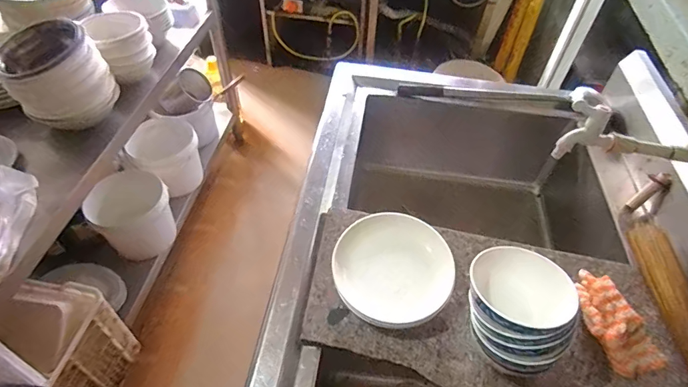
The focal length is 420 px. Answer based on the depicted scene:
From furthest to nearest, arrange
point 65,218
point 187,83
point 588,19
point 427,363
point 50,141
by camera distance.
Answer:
point 187,83, point 588,19, point 50,141, point 65,218, point 427,363

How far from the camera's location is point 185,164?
1319mm

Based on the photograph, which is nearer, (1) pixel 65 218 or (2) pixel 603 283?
(2) pixel 603 283

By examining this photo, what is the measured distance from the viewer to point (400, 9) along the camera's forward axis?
190.0 centimetres

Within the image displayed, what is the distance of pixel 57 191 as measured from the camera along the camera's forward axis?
88.0 cm

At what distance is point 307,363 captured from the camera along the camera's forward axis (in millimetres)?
557

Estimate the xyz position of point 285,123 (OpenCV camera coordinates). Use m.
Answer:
(-0.300, -0.367, 2.199)

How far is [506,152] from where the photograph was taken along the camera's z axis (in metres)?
1.289

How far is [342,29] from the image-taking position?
1977mm

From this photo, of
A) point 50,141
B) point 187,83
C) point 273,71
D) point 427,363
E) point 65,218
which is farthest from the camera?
point 273,71

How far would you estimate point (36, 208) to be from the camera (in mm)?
846

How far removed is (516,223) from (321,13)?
1.416 meters

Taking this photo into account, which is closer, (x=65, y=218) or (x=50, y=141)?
(x=65, y=218)

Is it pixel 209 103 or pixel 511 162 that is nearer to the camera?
pixel 511 162

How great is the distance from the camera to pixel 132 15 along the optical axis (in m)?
1.125

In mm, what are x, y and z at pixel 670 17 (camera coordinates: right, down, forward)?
(237, -128, 288)

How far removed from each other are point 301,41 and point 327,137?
1.374 meters

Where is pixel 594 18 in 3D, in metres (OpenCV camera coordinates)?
(0.803, -0.561, 1.281)

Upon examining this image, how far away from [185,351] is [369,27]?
4.811 ft

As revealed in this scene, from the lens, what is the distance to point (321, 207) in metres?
0.720

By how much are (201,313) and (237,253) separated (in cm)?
22.4

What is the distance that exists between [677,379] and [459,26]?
5.412ft

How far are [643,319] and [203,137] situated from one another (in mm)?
1396
